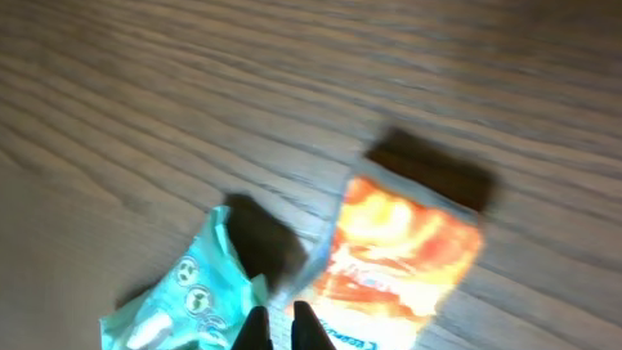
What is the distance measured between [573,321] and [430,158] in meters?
0.082

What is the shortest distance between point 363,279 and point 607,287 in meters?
0.089

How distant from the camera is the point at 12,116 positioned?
0.242 m

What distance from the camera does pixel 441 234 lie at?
15.2 cm

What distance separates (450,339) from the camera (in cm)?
18.6

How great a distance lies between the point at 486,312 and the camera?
179 millimetres

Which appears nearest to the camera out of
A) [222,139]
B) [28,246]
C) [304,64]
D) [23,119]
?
[304,64]

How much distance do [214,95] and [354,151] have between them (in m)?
0.071

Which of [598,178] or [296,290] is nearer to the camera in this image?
[598,178]

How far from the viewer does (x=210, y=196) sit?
20.9 centimetres

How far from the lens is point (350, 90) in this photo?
0.578 feet

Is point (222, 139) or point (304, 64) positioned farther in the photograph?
point (222, 139)

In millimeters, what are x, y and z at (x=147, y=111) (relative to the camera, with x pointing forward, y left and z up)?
(209, 85, 33)

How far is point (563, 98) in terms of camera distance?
6.07 inches

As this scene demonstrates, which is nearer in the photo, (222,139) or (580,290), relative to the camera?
(580,290)

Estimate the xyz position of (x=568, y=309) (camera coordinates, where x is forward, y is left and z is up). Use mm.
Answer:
(169, -98, -52)

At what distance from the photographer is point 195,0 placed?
188mm

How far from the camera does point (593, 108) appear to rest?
0.500 ft

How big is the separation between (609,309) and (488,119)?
8.4cm

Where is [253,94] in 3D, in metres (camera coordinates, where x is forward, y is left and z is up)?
(0.189, 0.027, 0.037)

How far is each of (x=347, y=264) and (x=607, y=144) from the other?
0.098 meters

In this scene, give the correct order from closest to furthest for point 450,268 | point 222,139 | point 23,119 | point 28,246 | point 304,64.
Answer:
point 450,268 → point 304,64 → point 222,139 → point 23,119 → point 28,246

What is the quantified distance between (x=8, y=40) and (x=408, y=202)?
9.58 inches
